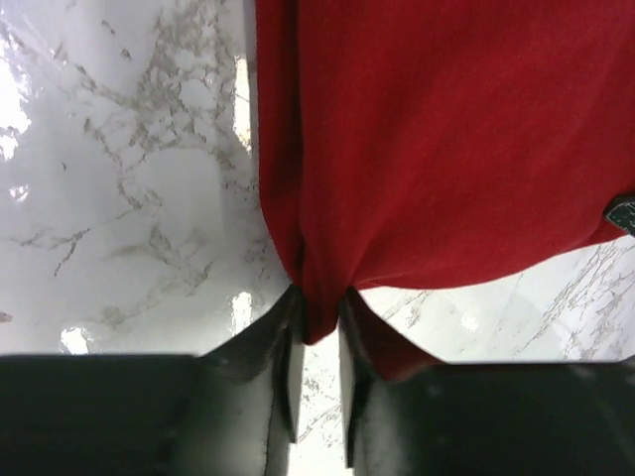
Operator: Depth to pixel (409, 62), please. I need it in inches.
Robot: Depth: 4.7 inches.
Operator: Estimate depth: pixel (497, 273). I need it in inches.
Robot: Pixel (497, 273) sits about 7.8 inches away.
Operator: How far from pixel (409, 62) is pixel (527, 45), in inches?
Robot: 1.9 inches
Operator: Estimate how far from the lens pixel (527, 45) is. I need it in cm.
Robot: About 13.3 centimetres from the camera.
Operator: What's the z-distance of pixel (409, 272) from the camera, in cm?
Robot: 16.6 centimetres from the camera.
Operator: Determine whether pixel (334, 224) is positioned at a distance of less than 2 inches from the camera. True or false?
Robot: False
